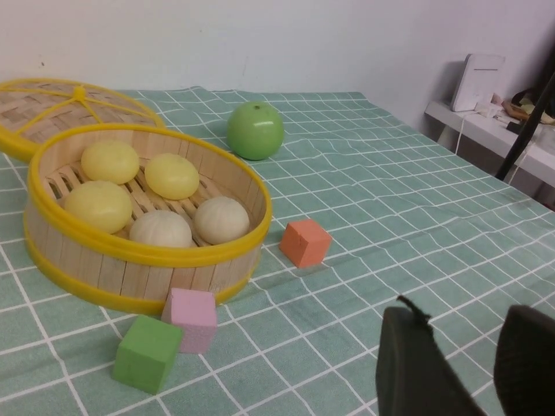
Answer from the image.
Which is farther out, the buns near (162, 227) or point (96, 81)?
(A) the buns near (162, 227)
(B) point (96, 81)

(B) point (96, 81)

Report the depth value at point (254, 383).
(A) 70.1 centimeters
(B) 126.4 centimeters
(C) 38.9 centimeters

(C) 38.9 centimeters

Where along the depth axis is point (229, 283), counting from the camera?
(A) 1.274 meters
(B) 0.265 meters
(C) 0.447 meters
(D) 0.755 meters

(C) 0.447 meters

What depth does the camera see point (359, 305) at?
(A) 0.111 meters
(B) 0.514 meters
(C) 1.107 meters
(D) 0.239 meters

(B) 0.514 meters

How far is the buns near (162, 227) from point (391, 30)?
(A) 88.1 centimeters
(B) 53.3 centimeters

(A) 88.1 centimeters

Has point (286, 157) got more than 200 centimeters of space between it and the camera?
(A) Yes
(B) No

(B) No

